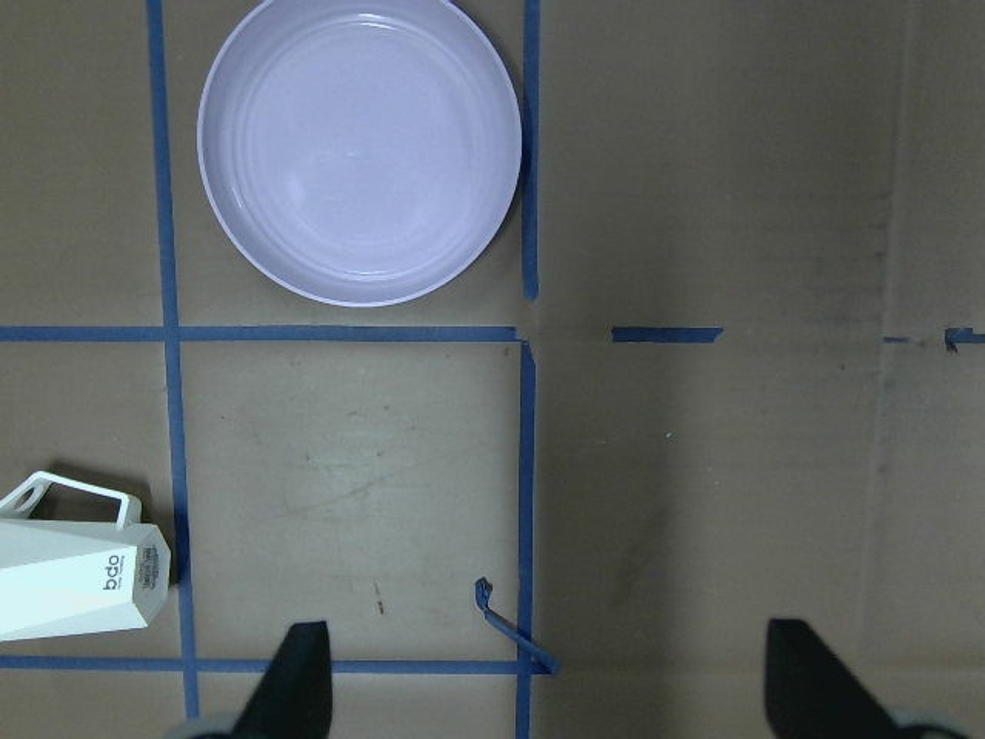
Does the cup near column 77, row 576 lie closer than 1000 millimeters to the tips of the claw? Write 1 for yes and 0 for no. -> 1
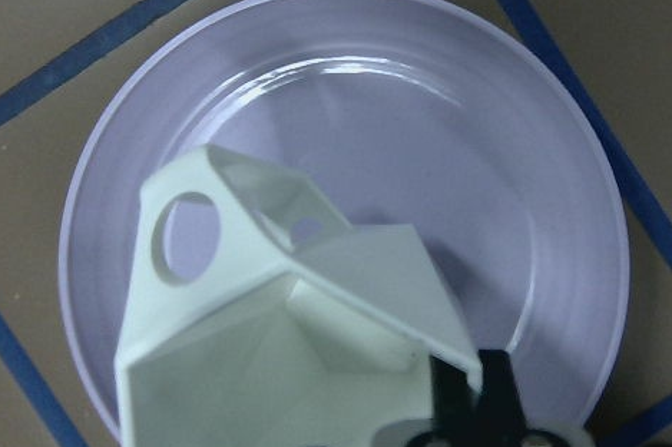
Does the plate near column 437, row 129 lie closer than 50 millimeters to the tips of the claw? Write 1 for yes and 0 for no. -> 0
